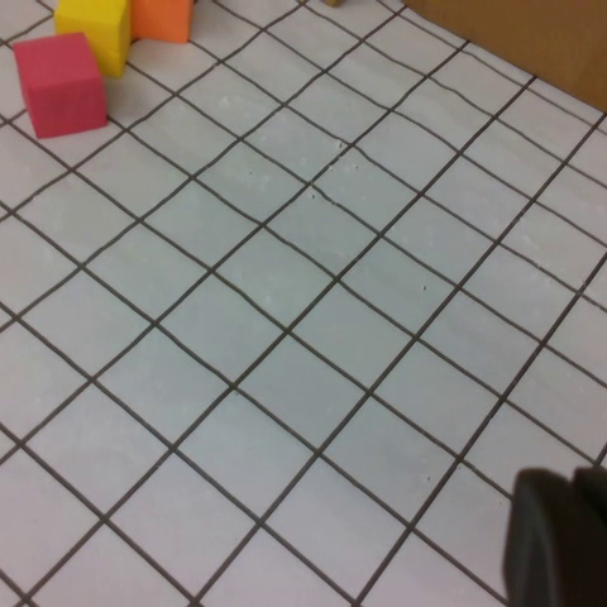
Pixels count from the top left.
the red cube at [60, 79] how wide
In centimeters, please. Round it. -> 4 centimeters.
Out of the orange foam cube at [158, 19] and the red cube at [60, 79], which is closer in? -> The red cube.
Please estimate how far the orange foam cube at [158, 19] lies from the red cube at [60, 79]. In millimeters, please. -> 93 millimeters.
